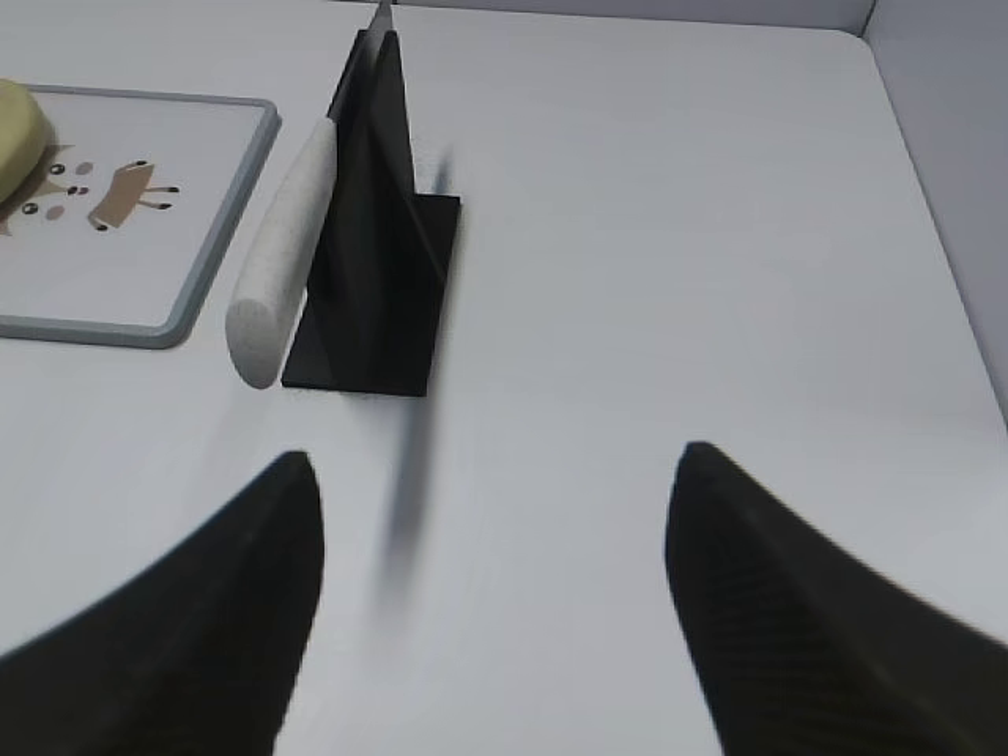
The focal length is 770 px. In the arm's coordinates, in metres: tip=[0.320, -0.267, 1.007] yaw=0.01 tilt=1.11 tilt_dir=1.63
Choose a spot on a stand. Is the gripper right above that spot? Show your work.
Stand: pixel (380, 237)
Spot straight below the gripper: below the image
Gap right in the image ~ -0.072 m
Gap up in the image ~ 0.244 m
Image right, in the arm's axes = (cos(yaw), sin(yaw)) = (cos(0.01), sin(0.01)) = (1.000, 0.010)
Image up, in the arm's axes = (-sin(yaw), cos(yaw)) = (-0.010, 1.000)
Move = gap right * image right + gap up * image up = -0.072 * (1.000, 0.010) + 0.244 * (-0.010, 1.000) = (-0.074, 0.243) m
New position = tip + move = (0.320, -0.267) + (-0.074, 0.243) = (0.246, -0.024) m
Length of the move = sqrt((-0.074)**2 + 0.243**2) = 0.254 m
Lined up (within 0.02 m)? 0.254 >= 0.02, so no
